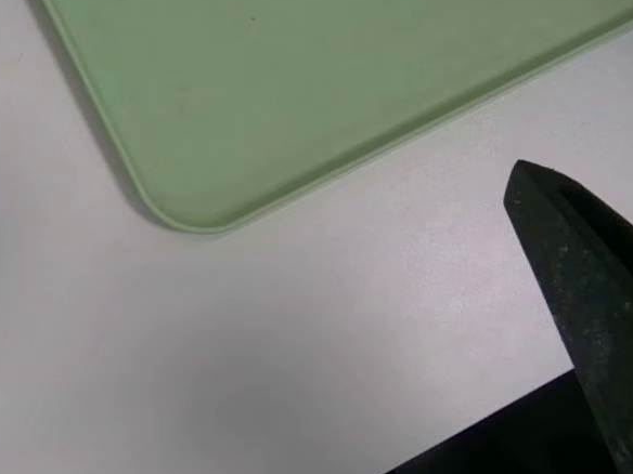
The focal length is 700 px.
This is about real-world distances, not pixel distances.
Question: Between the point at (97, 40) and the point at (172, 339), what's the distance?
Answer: 148mm

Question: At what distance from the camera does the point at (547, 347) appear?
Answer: 379mm

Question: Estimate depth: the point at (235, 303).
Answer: 338mm

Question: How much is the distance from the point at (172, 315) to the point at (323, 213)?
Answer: 89mm

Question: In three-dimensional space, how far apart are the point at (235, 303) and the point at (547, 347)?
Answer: 160mm

